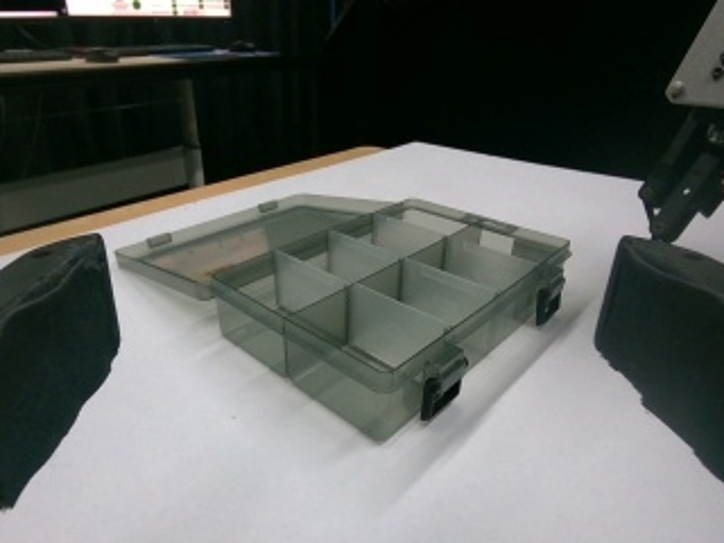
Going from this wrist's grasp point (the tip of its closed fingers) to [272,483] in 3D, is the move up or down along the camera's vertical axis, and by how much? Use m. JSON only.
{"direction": "down", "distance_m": 0.085}

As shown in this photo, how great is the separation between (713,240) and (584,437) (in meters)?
0.334

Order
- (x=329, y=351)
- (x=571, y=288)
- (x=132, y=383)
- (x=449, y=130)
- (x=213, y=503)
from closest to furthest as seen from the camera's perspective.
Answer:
(x=213, y=503) → (x=329, y=351) → (x=132, y=383) → (x=571, y=288) → (x=449, y=130)

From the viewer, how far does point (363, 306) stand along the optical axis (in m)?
0.264

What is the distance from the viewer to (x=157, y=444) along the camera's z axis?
21.3 cm

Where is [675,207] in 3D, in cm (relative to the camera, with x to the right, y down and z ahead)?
(17.3, -3.6, 28.5)

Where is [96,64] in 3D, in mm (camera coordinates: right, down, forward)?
(-597, -465, 1053)

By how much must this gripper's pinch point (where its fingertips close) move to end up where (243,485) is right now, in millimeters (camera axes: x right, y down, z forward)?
(-50, 85, 85)

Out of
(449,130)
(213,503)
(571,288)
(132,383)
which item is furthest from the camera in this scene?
(449,130)

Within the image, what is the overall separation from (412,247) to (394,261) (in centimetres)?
5.1

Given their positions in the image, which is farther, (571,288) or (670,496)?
(571,288)

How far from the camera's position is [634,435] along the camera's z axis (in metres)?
0.235

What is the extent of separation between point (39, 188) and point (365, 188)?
4.321ft

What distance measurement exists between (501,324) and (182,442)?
7.04 inches

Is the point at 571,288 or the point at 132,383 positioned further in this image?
the point at 571,288

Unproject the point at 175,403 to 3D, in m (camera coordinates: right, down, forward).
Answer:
(-0.093, 0.066, 0.238)

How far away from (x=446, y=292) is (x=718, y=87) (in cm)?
15.9

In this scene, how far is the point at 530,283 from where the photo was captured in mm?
289

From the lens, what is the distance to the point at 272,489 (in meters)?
0.197

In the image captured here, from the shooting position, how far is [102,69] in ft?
3.309

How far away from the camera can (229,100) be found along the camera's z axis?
177.1 cm

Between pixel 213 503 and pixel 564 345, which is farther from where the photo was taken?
pixel 564 345

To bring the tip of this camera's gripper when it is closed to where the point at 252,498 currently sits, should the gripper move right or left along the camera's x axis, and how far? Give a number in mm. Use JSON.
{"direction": "left", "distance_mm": 45}

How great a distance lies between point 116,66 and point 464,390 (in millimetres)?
1094

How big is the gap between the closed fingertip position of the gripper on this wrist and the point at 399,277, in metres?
0.197

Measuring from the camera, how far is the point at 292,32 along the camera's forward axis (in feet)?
6.000

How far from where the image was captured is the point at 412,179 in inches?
24.74
